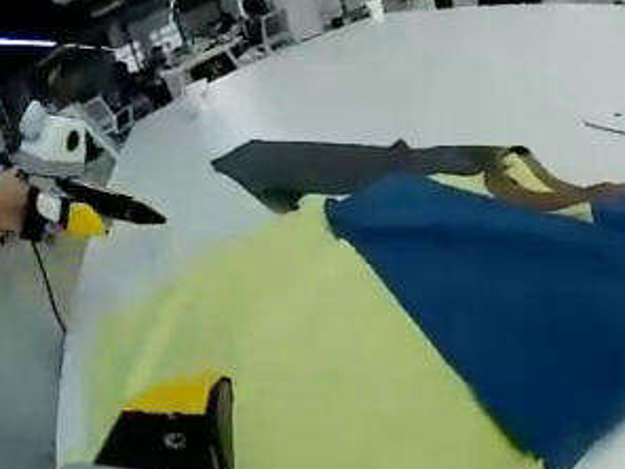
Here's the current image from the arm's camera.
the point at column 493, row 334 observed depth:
20.9 centimetres
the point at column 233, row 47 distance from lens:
481.4 centimetres
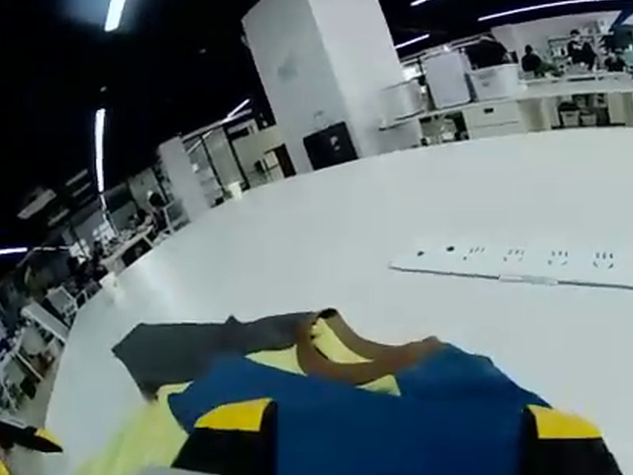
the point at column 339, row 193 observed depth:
75.5 centimetres
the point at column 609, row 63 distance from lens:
292.0 centimetres
